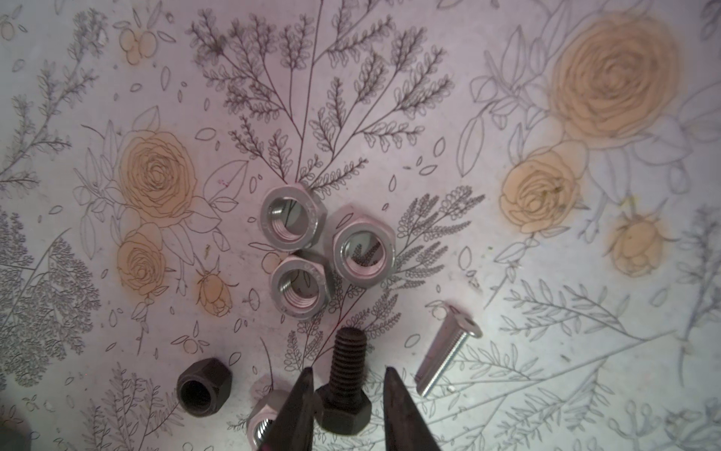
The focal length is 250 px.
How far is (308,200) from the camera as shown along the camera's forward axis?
0.098 m

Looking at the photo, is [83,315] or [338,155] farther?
[83,315]

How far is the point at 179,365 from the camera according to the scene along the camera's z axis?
4.78 inches

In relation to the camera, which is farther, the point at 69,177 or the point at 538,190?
the point at 69,177

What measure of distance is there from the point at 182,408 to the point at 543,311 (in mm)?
156

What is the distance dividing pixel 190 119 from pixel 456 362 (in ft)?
0.470

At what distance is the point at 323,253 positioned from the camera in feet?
0.342

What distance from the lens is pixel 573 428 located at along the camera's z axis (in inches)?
3.99

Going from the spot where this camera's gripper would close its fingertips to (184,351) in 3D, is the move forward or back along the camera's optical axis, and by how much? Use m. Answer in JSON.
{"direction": "forward", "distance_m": 0.024}

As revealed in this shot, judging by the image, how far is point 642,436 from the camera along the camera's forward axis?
3.87 inches

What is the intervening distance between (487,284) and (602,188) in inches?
1.95

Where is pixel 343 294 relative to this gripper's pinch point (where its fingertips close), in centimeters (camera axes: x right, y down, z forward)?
(-0.4, -2.6, 1.1)

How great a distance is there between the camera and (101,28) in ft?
0.336

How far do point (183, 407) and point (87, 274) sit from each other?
0.075 metres

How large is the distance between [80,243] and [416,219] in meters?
0.154

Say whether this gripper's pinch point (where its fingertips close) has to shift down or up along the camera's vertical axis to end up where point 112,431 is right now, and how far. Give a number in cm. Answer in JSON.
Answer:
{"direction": "down", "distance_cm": 4.7}

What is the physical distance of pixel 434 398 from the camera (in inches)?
4.21

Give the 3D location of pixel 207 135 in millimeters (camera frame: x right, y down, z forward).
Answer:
(-59, -37, 103)

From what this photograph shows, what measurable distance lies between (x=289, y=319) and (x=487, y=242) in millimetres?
86

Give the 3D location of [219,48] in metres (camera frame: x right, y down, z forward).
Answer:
(-0.052, -0.067, 0.098)

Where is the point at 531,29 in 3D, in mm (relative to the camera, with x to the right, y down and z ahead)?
(60, -64, 85)

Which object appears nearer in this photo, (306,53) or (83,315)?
(306,53)

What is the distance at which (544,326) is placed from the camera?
3.83 inches

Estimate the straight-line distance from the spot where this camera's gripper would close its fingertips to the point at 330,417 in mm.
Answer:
18

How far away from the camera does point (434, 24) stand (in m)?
0.088
